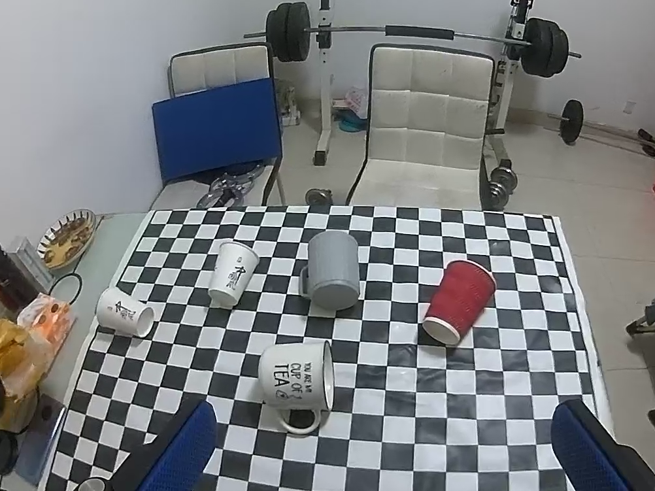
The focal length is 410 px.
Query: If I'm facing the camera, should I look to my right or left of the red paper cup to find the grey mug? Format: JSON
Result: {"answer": "right"}
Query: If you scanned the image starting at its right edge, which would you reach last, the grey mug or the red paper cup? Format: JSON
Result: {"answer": "the grey mug"}
